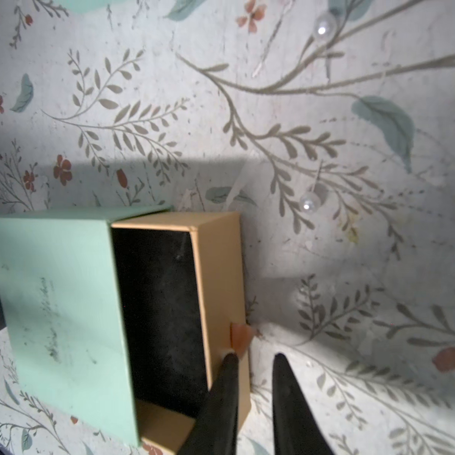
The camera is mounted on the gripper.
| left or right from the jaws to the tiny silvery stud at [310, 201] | right |
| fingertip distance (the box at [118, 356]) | 54 millimetres |
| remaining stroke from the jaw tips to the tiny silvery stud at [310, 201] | 25 millimetres |
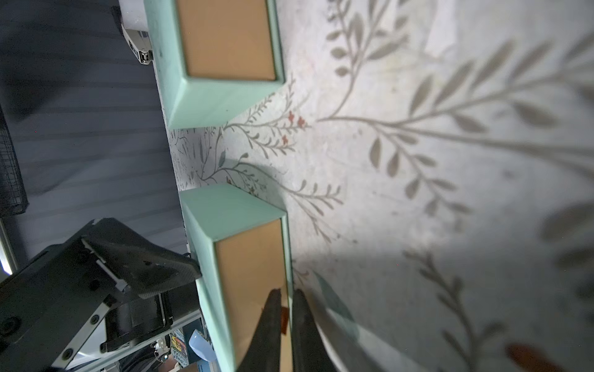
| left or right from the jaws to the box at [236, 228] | left |
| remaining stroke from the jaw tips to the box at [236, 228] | 8 millimetres |
